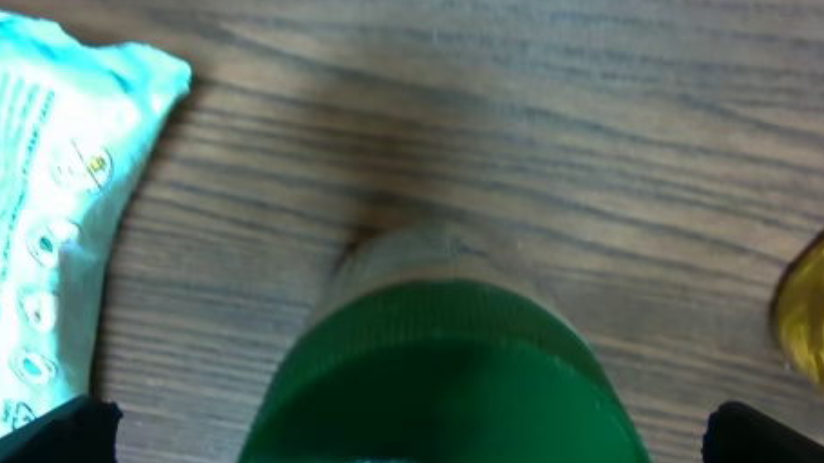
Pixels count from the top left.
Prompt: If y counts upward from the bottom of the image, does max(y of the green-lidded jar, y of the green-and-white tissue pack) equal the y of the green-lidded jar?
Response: no

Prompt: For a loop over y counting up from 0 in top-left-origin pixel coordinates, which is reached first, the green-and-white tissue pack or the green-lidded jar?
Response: the green-and-white tissue pack

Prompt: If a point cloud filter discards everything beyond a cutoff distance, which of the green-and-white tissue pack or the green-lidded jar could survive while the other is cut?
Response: the green-lidded jar

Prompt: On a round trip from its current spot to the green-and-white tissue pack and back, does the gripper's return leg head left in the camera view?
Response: no

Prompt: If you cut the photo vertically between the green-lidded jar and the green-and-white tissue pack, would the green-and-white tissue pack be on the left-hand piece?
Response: yes

